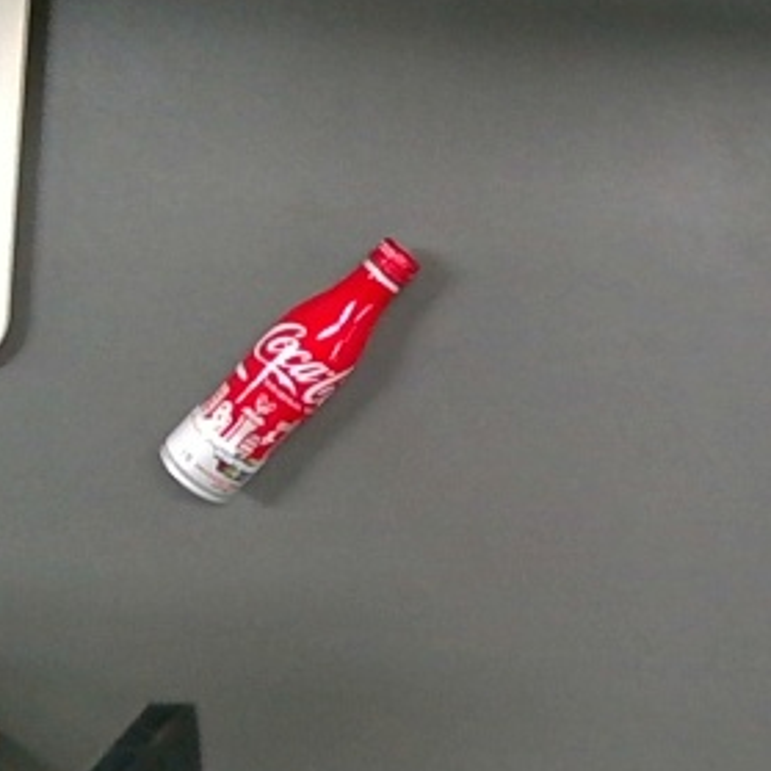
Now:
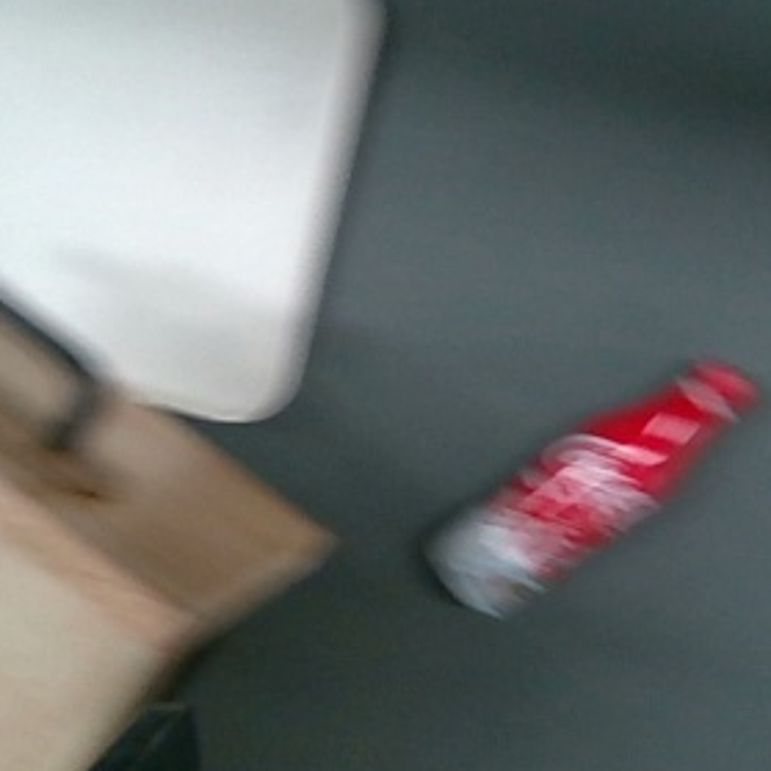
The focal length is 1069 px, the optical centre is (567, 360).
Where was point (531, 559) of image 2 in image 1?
[242, 444]
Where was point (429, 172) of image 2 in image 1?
[103, 108]
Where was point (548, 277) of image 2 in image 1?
[228, 189]
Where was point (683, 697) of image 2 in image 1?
[415, 553]
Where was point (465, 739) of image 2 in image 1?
[224, 624]
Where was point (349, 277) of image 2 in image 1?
[46, 215]
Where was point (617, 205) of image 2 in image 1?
[280, 114]
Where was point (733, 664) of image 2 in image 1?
[454, 515]
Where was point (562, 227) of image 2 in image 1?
[233, 141]
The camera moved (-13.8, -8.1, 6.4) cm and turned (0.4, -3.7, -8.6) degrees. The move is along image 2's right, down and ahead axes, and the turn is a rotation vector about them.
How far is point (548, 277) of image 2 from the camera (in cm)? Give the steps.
Match in image 1: (228, 189)
Lens distortion: small
With the camera's turn undone = (228, 189) rotated by (-0.4, 3.7, 8.6) degrees = (331, 157)
Disparity in x = 331 - 548 = -217 px
Pixels from centre = 331 - 567 = -236 px
Depth = (focal length * move right - pixels from centre * move ahead) / disparity = (1069 * (-13.8) - (-236) * 6.4) / (-217) = (-14752.2 - (-1510.4)) / (-217) = -13241.8 / (-217) = 61.0 cm
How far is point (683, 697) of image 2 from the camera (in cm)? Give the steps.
Match in image 1: (415, 553)
Lens distortion: small
With the camera's turn undone = (415, 553) rotated by (-0.4, 3.7, 8.6) degrees = (457, 540)
Disparity in x = 457 - 683 = -226 px
Pixels from centre = 457 - 567 = -110 px
Depth = (focal length * move right - pixels from centre * move ahead) / disparity = (1069 * (-13.8) - (-110) * 6.4) / (-226) = (-14752.2 - (-704)) / (-226) = -14048.2 / (-226) = 62.2 cm
